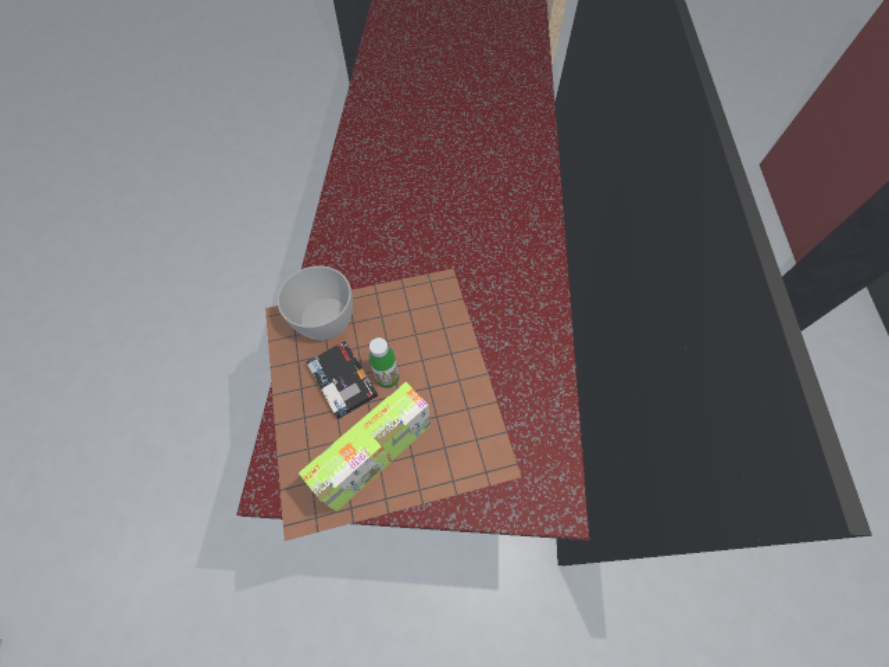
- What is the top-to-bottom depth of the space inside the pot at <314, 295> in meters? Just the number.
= 0.085
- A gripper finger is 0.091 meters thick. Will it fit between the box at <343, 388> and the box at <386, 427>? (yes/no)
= no
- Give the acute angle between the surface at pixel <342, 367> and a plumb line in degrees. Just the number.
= 90
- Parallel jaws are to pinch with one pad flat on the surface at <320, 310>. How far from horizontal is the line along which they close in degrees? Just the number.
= 90
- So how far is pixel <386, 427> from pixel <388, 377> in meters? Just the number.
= 0.131
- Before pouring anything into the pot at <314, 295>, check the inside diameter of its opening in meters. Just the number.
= 0.133
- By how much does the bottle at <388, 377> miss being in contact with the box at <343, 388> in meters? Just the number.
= 0.011
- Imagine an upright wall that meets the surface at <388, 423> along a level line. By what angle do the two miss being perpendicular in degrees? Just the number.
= 0
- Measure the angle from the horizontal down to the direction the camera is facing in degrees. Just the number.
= 62
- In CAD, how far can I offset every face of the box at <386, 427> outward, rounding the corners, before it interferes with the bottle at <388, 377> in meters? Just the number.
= 0.050
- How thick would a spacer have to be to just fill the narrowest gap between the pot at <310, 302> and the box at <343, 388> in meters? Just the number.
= 0.020
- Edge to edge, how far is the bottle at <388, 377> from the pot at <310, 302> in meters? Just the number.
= 0.098
